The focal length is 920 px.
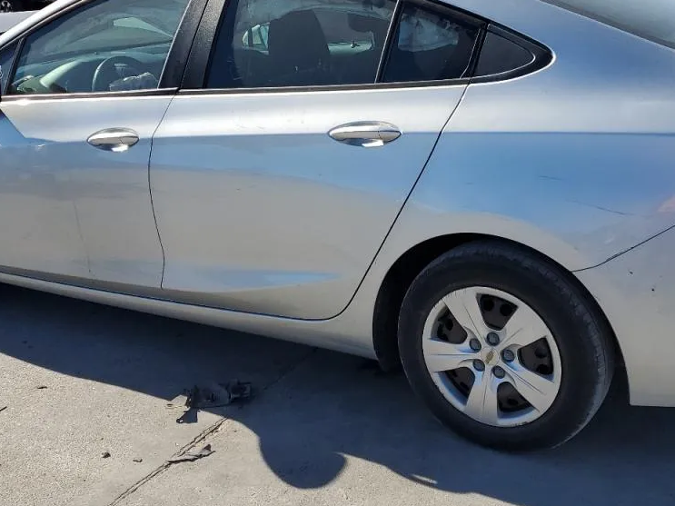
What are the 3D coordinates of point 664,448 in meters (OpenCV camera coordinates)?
(1.10, 0.65, 3.12)

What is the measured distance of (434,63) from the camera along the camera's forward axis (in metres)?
3.02

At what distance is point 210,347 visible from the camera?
4.14m

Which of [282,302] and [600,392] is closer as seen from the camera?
[600,392]

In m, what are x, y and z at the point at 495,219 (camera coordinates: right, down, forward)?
(0.48, -0.10, 2.78)

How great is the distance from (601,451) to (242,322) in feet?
4.53

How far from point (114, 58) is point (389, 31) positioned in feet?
4.80

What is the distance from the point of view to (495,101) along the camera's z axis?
2.85 metres

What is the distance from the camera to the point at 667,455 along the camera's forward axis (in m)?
3.08

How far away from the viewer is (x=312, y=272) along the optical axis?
325cm

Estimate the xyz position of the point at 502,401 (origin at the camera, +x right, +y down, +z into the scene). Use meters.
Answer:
(0.55, 0.49, 3.07)

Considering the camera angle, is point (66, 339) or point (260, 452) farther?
point (66, 339)

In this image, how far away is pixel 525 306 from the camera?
2847 millimetres

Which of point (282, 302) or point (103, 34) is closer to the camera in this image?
point (282, 302)

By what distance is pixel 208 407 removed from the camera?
362cm

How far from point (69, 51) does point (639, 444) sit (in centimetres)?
285

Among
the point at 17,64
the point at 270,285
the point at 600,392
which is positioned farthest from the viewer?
the point at 17,64

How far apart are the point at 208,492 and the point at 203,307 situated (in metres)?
0.78

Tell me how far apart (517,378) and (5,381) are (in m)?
2.20

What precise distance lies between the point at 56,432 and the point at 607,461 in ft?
6.51

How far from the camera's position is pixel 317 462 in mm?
3203

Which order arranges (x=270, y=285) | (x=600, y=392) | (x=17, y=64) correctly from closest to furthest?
(x=600, y=392) < (x=270, y=285) < (x=17, y=64)

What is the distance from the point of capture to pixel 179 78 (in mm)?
3528
